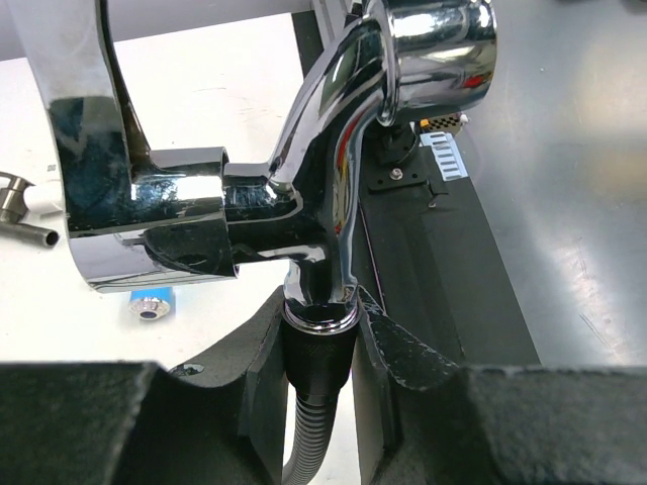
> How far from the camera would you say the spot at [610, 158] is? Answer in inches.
18
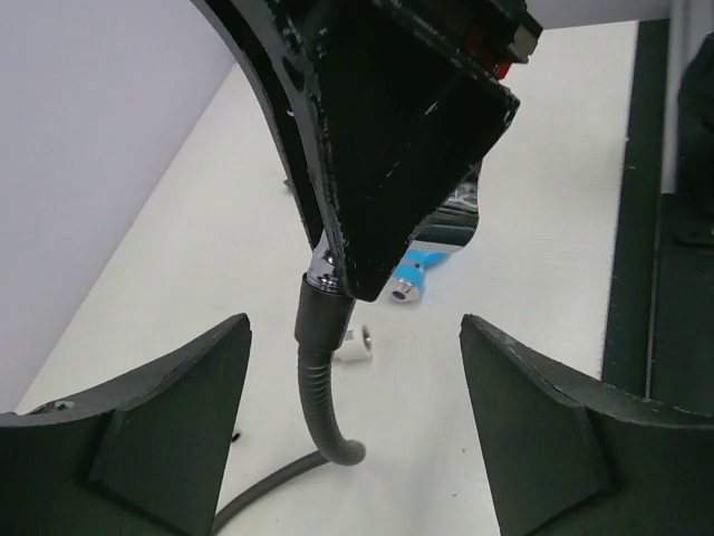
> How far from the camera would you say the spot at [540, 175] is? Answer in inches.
20
